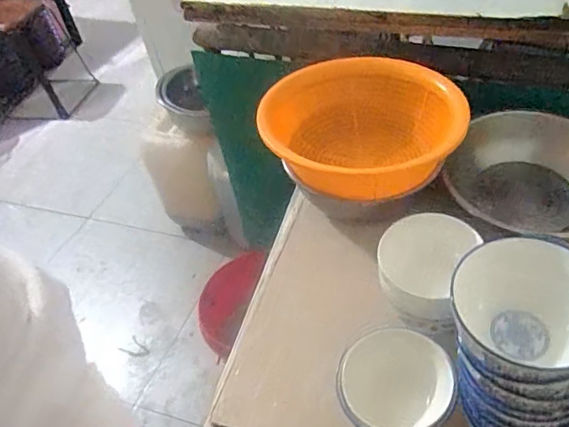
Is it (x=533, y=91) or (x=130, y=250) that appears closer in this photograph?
(x=533, y=91)

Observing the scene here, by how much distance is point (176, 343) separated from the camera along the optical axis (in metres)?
1.630

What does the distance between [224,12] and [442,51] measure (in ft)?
1.241

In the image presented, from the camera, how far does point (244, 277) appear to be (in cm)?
142.2

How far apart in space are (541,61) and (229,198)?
1.079m

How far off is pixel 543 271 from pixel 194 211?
1.562 meters

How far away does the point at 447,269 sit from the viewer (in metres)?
0.564

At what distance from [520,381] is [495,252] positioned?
11.8 centimetres

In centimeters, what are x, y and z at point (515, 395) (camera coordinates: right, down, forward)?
(18.3, 14.5, 38.4)

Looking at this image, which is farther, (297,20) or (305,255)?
(297,20)

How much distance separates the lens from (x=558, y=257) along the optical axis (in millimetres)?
408

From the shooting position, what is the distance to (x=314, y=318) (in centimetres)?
67.8

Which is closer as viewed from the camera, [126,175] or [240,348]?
[240,348]

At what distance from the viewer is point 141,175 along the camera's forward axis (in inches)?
79.31

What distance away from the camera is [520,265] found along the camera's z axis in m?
0.428

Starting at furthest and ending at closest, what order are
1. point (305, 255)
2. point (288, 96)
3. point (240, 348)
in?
point (288, 96) → point (305, 255) → point (240, 348)

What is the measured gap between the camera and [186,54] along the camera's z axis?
1.687 metres

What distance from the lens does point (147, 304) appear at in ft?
5.676

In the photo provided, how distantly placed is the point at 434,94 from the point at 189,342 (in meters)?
1.155

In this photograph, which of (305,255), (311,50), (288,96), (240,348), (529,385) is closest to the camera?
(529,385)

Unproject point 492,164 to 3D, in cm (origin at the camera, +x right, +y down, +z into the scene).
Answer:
(34.6, -8.1, 81.8)

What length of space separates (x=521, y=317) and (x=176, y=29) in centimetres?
146.2

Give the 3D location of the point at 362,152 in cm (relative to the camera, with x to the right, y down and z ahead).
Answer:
(13.1, -10.1, 84.2)
